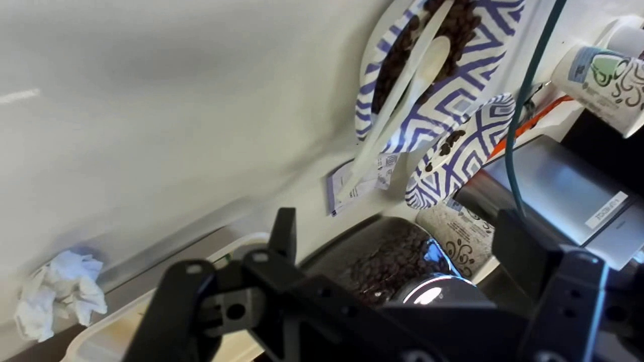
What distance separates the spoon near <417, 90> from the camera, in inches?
10.8
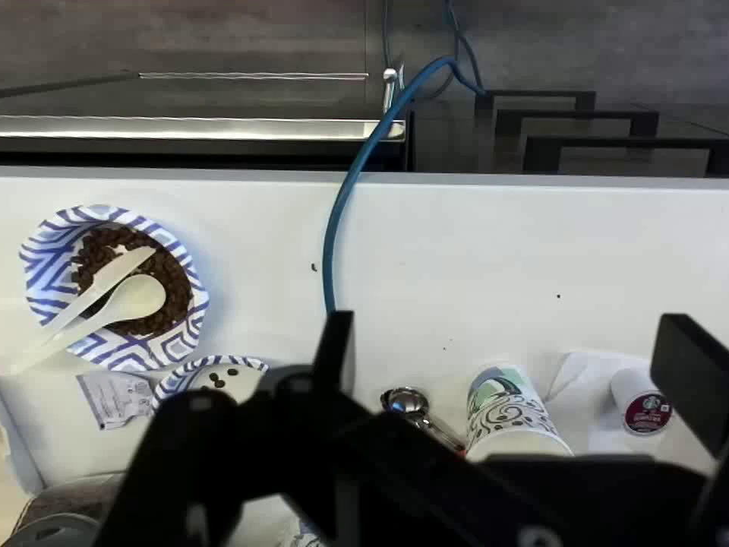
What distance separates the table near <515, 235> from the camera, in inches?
18.2
